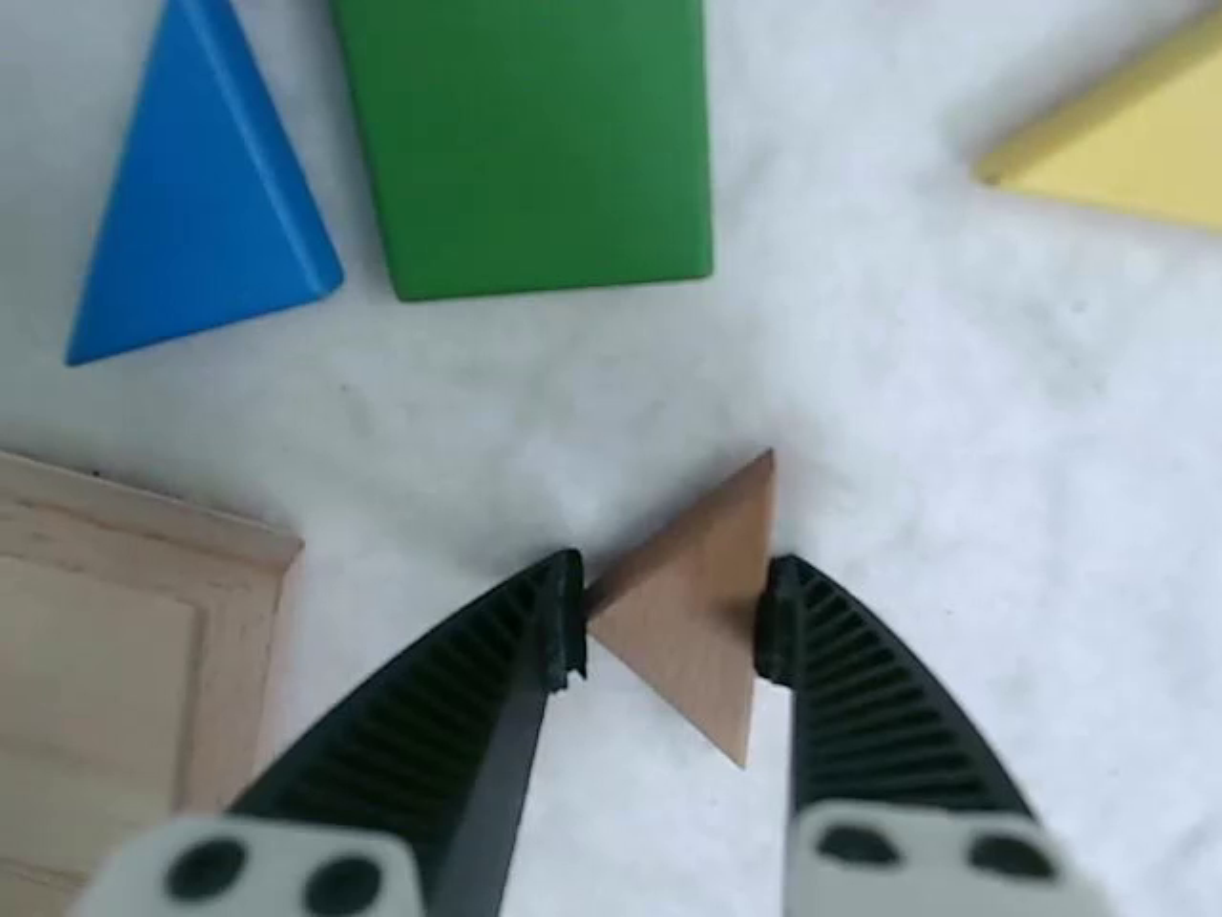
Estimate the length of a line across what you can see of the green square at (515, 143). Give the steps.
True size ≈ 3.6 cm
Edge pixels: (366, 150), (707, 135)
Size in pixels = √((707 − 366)² + (150 − 135)²) = 341 px
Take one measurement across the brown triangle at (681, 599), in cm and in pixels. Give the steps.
True size ≈ 2.3 cm
Edge pixels: (591, 590), (755, 608)
Size in pixels = √((755 − 591)² + (608 − 590)²) = 165 px
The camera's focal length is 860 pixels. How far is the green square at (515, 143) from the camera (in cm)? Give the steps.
Distance from the camera = focal length × true size ÷ size in pixels = 860 × 3.6 ÷ 341 = 9.1 cm
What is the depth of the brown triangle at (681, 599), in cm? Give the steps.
Distance from the camera = focal length × true size ÷ size in pixels = 860 × 2.3 ÷ 165 = 12.0 cm
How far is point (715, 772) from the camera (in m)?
0.142
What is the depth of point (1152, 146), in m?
0.088
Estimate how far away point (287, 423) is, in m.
0.116
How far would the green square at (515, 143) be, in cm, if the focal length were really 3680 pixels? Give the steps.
Distance from the camera = focal length × true size ÷ size in pixels = 3680 × 3.6 ÷ 341 = 38.9 cm
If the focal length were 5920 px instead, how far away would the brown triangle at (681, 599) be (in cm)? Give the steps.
Distance from the camera = focal length × true size ÷ size in pixels = 5920 × 2.3 ÷ 165 = 82.5 cm
